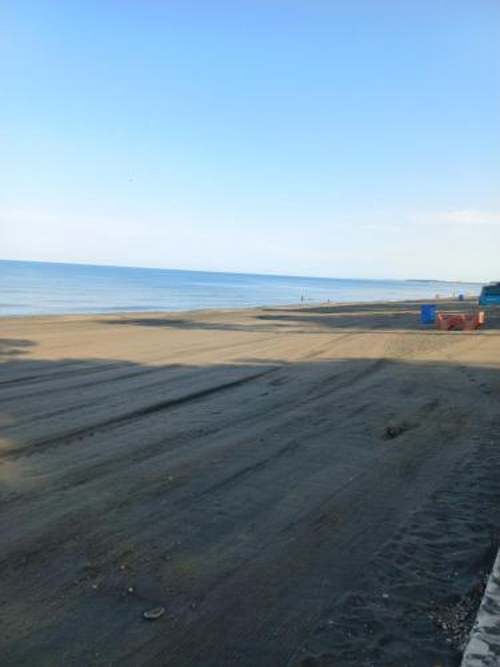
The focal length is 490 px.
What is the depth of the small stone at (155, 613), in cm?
300.4
